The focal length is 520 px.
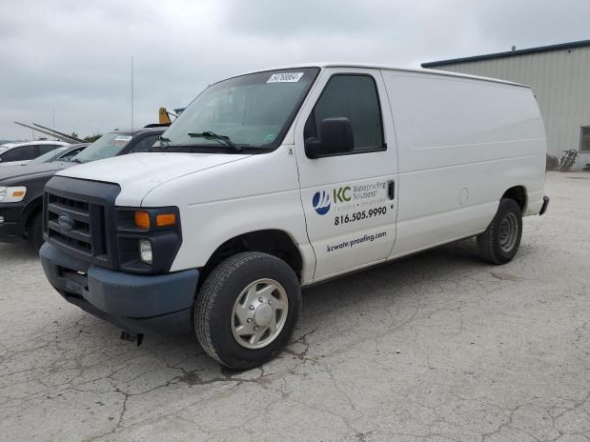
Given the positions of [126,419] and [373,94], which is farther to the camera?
[373,94]

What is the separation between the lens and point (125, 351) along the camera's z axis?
3996 millimetres

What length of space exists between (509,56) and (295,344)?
2255 cm

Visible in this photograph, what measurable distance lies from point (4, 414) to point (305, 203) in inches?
91.7

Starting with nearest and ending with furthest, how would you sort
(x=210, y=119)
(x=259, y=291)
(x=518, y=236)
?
(x=259, y=291)
(x=210, y=119)
(x=518, y=236)

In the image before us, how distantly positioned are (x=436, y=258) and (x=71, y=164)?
5.22 meters

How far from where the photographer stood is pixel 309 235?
3.84 m

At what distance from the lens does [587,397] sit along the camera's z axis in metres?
3.14

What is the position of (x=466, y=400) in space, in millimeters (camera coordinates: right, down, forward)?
(1033, 1082, 3134)

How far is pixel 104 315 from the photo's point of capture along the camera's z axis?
3458mm

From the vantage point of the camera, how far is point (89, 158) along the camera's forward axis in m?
7.37

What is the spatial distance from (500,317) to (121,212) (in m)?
3.24

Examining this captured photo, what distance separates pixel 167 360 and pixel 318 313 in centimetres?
145

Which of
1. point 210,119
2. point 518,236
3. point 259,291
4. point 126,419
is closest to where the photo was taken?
point 126,419

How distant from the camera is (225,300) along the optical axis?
130 inches

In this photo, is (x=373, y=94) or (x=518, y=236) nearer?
(x=373, y=94)

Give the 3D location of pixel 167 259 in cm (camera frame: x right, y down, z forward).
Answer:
(-77, 23, 311)

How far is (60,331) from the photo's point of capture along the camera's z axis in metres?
4.39

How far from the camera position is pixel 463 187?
17.1 feet

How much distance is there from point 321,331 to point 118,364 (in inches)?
62.7

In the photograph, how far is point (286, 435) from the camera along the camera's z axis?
2830 millimetres

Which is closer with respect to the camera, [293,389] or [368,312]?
[293,389]

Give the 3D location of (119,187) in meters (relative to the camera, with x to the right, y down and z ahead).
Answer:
(-1.09, -0.21, 3.23)
